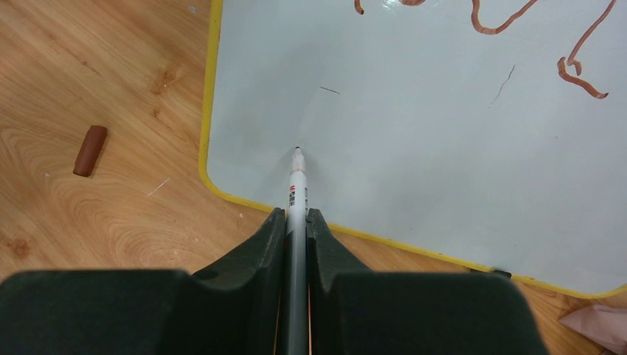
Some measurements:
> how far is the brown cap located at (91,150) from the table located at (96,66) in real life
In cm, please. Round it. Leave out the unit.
8
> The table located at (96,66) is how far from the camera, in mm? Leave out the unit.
274
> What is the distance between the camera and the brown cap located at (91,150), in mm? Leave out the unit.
251
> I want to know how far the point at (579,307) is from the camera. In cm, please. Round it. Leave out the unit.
29
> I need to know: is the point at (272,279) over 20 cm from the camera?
no
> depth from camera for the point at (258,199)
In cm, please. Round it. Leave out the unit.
24
